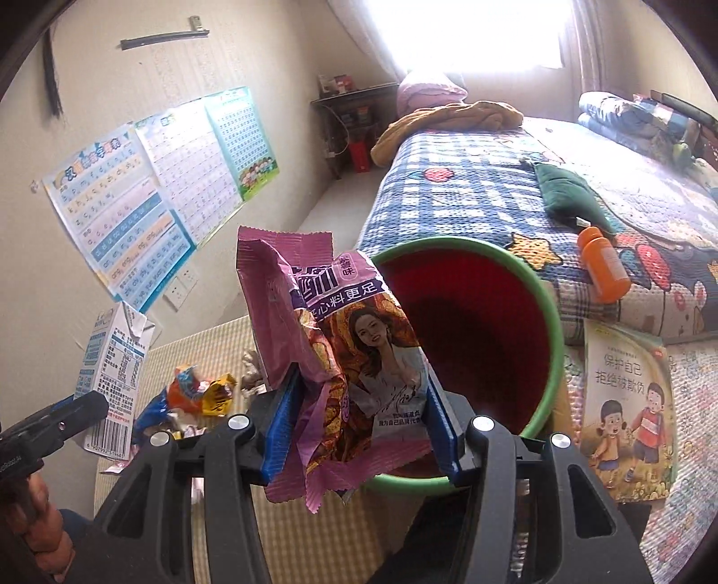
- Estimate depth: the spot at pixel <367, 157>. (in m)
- 2.109 m
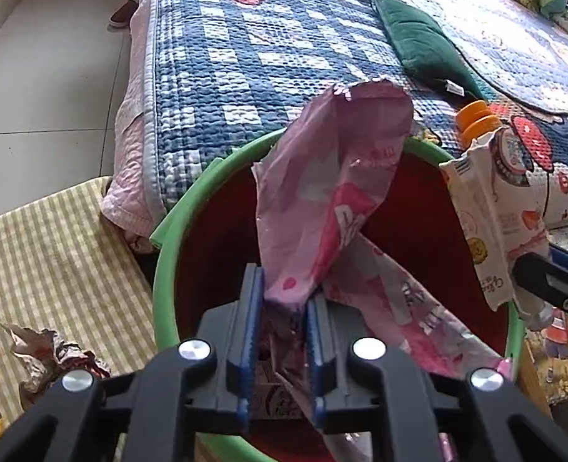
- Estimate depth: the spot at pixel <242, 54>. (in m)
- 0.431 m
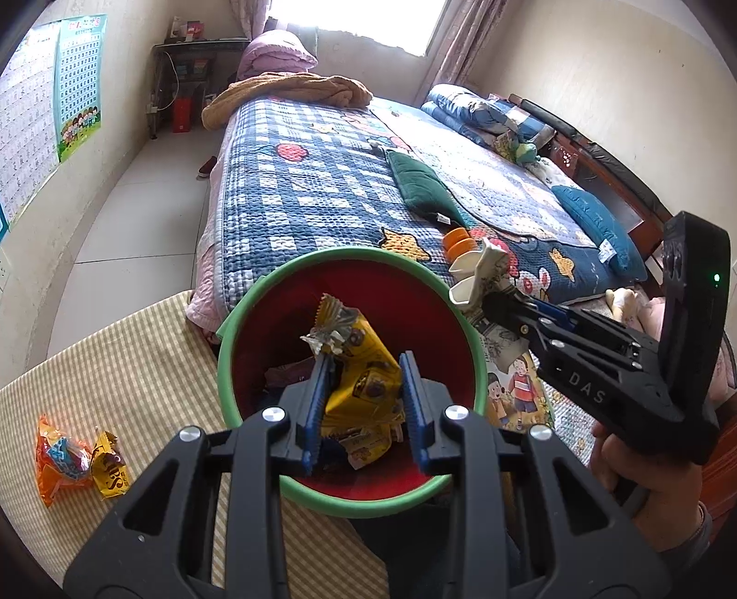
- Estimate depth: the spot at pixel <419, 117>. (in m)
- 1.505 m
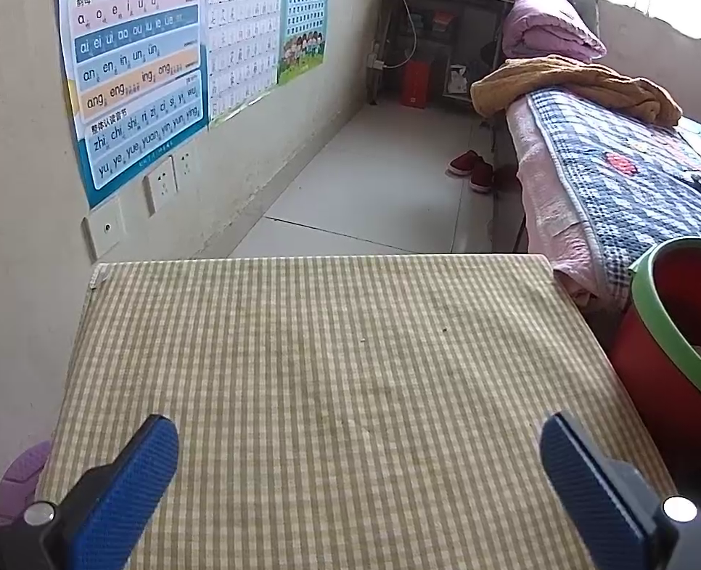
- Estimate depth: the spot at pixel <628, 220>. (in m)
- 0.569 m
